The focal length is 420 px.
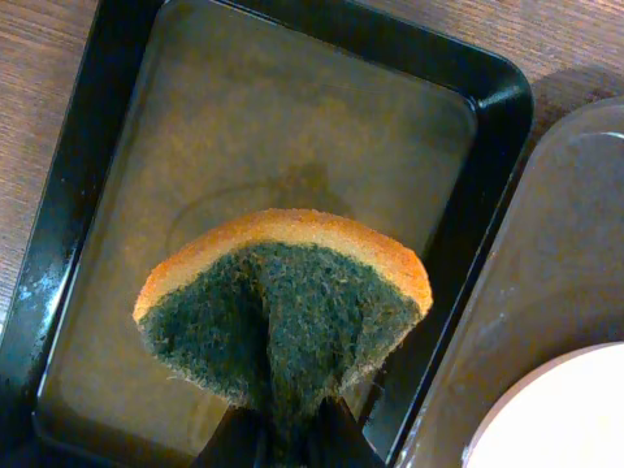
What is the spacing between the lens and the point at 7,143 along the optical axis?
0.219m

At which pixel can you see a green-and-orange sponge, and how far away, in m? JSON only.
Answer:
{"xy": [280, 312], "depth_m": 0.073}

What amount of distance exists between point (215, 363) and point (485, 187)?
16.4cm

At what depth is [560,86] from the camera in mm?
220

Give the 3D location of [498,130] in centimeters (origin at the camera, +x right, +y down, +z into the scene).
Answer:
(8.7, -4.9, 20.1)

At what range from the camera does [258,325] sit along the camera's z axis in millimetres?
79

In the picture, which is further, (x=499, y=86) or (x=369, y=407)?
(x=369, y=407)

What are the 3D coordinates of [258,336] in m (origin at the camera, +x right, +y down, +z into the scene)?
(-0.010, 0.019, 0.078)

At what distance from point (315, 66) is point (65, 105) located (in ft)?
0.439

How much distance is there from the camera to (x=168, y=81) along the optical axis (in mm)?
213

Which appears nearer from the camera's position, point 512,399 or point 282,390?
point 282,390

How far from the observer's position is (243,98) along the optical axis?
0.215m

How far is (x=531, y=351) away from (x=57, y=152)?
0.257 metres

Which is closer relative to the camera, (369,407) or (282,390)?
(282,390)

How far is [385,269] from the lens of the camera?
0.072m

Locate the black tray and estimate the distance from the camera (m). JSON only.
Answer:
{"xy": [70, 260], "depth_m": 0.218}

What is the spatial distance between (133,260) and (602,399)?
269 mm

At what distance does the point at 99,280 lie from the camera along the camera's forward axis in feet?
0.735

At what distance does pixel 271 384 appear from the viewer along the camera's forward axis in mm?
73
